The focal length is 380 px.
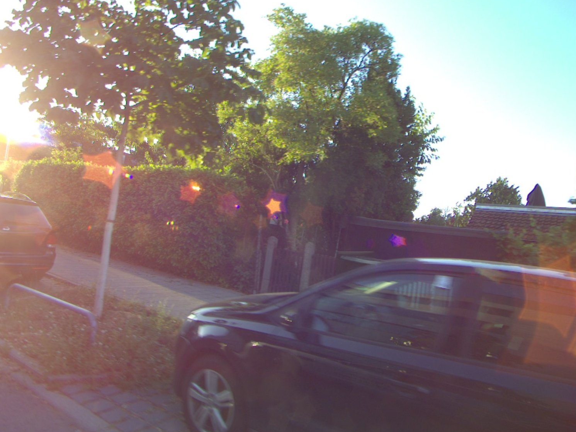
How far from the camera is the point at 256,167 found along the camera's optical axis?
402 inches

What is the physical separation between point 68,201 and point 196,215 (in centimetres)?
584

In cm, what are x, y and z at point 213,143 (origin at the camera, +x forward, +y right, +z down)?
(490, -92, -87)

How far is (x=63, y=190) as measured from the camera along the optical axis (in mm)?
12611

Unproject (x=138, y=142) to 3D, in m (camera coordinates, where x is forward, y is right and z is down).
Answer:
(5.59, -2.08, -1.00)

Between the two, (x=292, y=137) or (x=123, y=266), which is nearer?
(x=292, y=137)

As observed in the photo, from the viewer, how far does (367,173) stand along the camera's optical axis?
32.5 ft

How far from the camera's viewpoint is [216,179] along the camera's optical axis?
8668 mm

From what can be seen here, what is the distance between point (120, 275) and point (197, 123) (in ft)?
17.9

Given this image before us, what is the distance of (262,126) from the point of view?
14.9ft

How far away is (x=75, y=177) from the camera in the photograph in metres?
12.3

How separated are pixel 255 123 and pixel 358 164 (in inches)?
201

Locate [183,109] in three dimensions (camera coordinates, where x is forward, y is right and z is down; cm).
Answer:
(462, -121, -119)

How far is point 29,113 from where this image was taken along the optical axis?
4161 mm

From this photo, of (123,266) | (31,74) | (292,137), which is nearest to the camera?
(31,74)

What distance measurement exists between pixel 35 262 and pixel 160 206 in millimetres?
3514

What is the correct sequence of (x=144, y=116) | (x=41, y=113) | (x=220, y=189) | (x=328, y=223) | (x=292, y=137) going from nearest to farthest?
(x=41, y=113), (x=144, y=116), (x=292, y=137), (x=220, y=189), (x=328, y=223)

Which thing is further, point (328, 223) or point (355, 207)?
point (328, 223)

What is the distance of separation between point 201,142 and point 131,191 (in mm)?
6286

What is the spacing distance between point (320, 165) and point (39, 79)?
205 inches

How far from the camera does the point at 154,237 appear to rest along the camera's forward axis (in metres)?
9.72

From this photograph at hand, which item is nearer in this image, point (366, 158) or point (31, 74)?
point (31, 74)

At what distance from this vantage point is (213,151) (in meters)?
5.22
